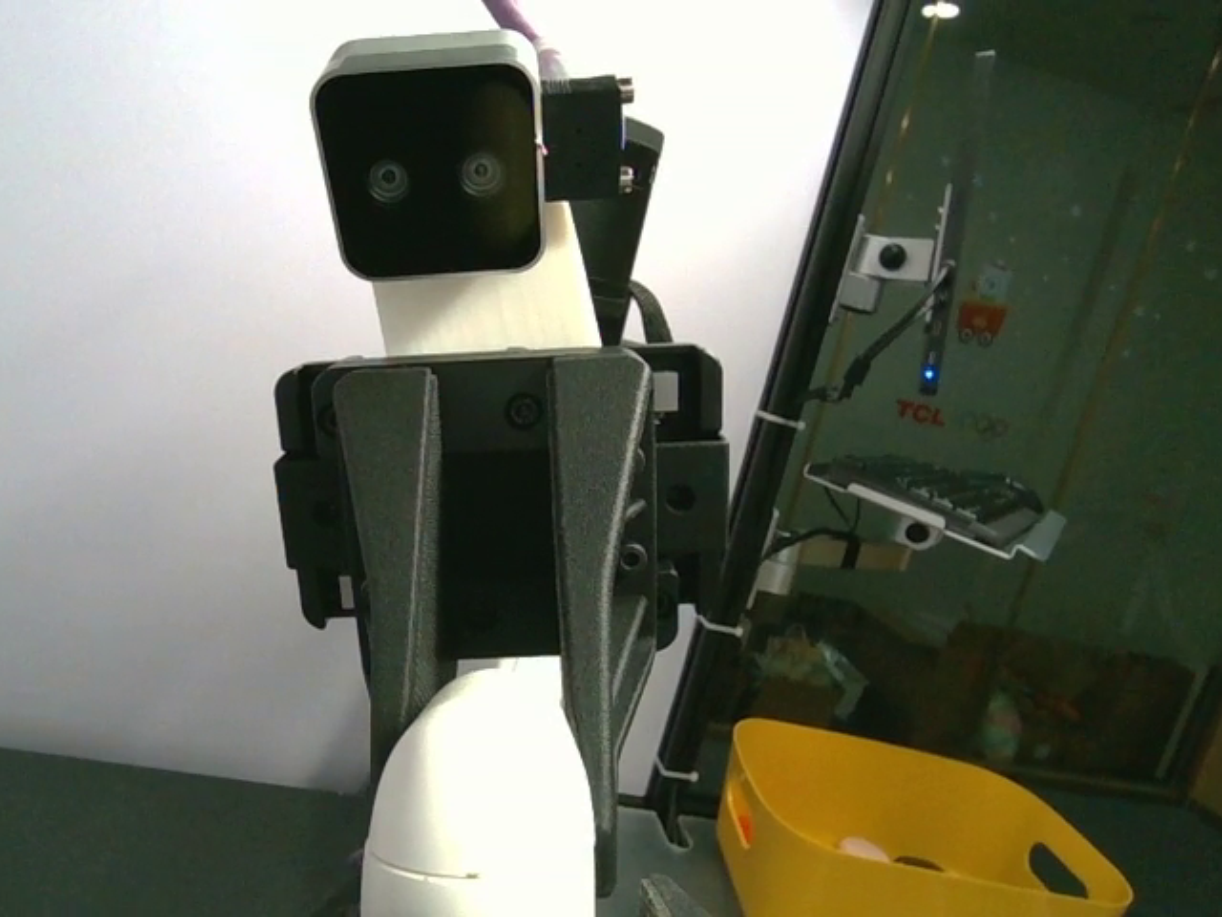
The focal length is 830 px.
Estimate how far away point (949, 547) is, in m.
2.910
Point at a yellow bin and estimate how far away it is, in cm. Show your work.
Position in the image: (821, 788)
Edges: (718, 818), (1062, 818)
Size in pixels = 1062 - 718 = 344 px
Physical size ≈ 32.1 cm
Distance = focal length × physical size / size in pixels = 830 × 32.1 / 344 = 77.5 cm
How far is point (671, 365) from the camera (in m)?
0.182
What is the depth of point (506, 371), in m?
0.158
